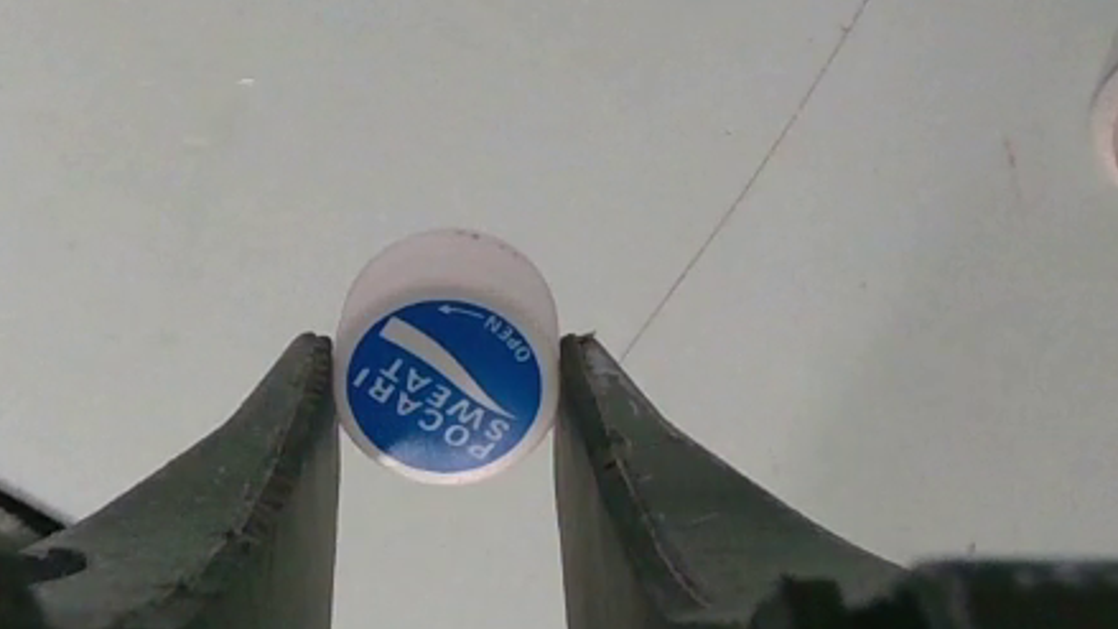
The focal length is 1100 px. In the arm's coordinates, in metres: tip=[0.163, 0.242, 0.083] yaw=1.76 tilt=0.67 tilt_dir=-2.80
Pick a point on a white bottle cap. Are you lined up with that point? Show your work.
White bottle cap: pixel (449, 314)
Going straight down, the gripper lands at: (449, 364)
Gap right in the picture ~ 0.002 m
Gap up in the picture ~ 0.012 m
Picture right, in the arm's axes = (cos(yaw), sin(yaw)) = (cos(1.76), sin(1.76)) = (-0.188, 0.982)
Picture up, in the arm's axes = (-sin(yaw), cos(yaw)) = (-0.982, -0.188)
Move = gap right * picture right + gap up * picture up = 0.002 * (-0.188, 0.982) + 0.012 * (-0.982, -0.188) = (-0.012, 0.000) m
New position = tip + move = (0.163, 0.242) + (-0.012, 0.000) = (0.151, 0.242) m
Distance to move = sqrt((-0.012)**2 + 0.000**2) = 0.012 m
Lined up (within 0.02 m)? 0.012 < 0.02, so yes
